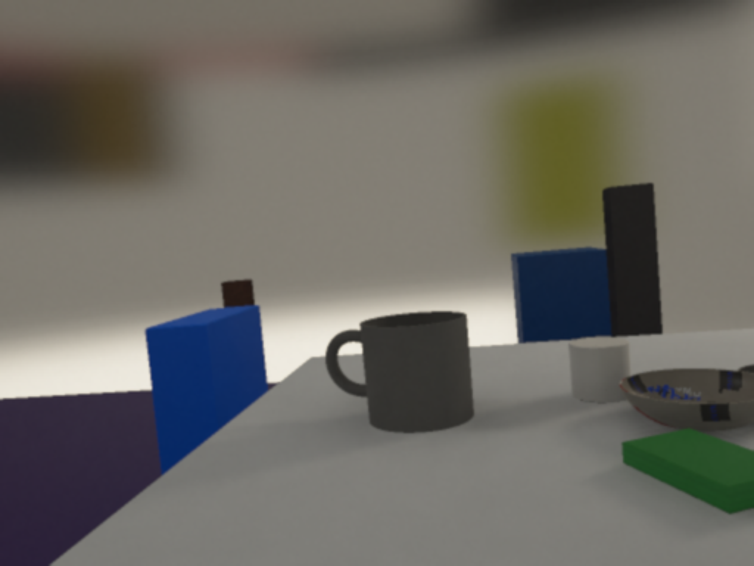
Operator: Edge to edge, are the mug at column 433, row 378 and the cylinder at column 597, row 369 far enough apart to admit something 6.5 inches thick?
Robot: No.
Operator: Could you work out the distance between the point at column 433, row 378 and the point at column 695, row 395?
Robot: 7.2 inches.
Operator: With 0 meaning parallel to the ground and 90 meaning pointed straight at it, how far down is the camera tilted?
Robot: 4 degrees.
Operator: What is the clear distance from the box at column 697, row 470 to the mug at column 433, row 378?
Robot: 4.8 inches.
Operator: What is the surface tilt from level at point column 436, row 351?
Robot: 90 degrees.
